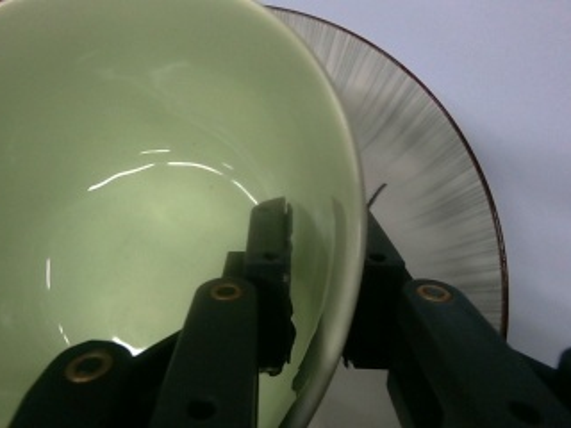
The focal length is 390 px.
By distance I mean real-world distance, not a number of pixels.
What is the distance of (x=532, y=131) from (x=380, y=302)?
114 mm

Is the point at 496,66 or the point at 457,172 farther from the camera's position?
the point at 496,66

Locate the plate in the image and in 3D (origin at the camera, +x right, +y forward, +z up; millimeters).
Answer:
(434, 179), at (44, 117, 10)

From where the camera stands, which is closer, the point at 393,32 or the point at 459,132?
the point at 459,132

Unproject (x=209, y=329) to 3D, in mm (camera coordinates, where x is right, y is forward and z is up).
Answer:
(-12, 60, -18)

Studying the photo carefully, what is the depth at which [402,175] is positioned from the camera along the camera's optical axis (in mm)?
126

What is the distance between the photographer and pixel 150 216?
16.3 cm

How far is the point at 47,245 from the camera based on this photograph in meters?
0.159

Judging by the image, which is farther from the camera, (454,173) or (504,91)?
(504,91)

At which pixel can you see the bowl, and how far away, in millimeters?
(115, 222), 164 millimeters

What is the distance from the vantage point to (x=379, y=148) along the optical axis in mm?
131

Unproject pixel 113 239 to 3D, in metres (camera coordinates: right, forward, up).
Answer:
(-0.074, 0.163, -0.011)

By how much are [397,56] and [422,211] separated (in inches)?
3.02

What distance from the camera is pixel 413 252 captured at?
0.123 metres

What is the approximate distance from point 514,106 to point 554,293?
0.070 m

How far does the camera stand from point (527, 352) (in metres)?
0.125

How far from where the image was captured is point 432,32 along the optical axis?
16.3 cm

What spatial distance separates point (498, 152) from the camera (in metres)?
0.146

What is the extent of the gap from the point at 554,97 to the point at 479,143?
0.034m
